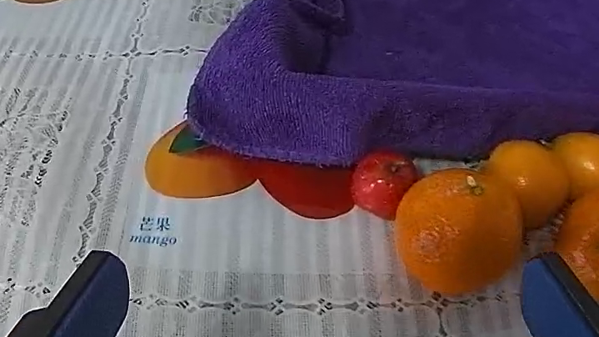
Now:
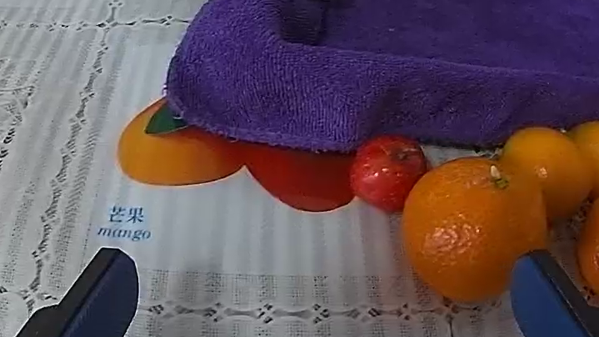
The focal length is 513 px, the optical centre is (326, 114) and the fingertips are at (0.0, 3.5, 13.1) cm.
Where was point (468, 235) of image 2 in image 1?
[449, 236]
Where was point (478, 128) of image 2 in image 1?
[465, 143]
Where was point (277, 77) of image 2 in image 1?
[284, 102]
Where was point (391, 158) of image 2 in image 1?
[384, 171]
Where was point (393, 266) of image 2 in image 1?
[388, 265]
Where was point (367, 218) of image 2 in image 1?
[366, 224]
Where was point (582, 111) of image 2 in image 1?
[561, 124]
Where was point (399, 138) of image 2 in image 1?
[392, 153]
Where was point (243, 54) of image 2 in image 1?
[254, 82]
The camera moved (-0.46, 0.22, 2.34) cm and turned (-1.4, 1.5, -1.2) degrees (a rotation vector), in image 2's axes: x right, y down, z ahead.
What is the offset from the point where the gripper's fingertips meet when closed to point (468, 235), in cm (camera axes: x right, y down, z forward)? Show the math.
Same point in image 1: (449, 236)
Lens distortion: small
Corrected for the turn = (449, 236) rotated by (1.4, -1.5, 1.2) degrees = (432, 225)
Disparity in x = 432 - 468 = -36 px
Pixels from centre = 432 - 326 = 106 px
Depth = (focal length * move right - pixels from centre * move ahead) / disparity = (513 * (-0.46) - 106 * 2.34) / (-36) = (-235.98 - 248.04) / (-36) = -484.02 / (-36) = 13.4 cm
Right of the camera: about 3.9 cm
Down from the camera: about 3.3 cm
From the fingertips = (right, down, depth) - fingertips = (3.9, 3.3, 13.4) - (0.0, 3.5, 13.1) = (3.9, -0.2, 0.3) cm
Would the fingertips close on that exact spot? maybe
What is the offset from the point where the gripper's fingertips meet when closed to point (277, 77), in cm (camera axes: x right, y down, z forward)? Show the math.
Same point in image 1: (284, 102)
Lens distortion: small
Corrected for the turn = (284, 102) rotated by (1.4, -1.5, 1.2) degrees = (271, 88)
Disparity in y = 88 - 77 = 11 px
Pixels from centre = 88 - 114 = -26 px
Depth = (focal length * move down - pixels from centre * move ahead) / disparity = (513 * 0.22 - (-26) * 2.34) / 11 = (112.86 - (-60.84)) / 11 = 173.7 / 11 = 15.8 cm
Right of the camera = (x - centre x) * depth / focal length = (277 - 326) * 15.8 / 513 = -1.5 cm
Down from the camera = (y - centre y) * depth / focal length = (77 - 114) * 15.8 / 513 = -1.1 cm
From the fingertips = (right, down, depth) - fingertips = (-1.5, -1.1, 15.8) - (0.0, 3.5, 13.1) = (-1.5, -4.6, 2.7) cm
Would the fingertips close on that exact spot? no
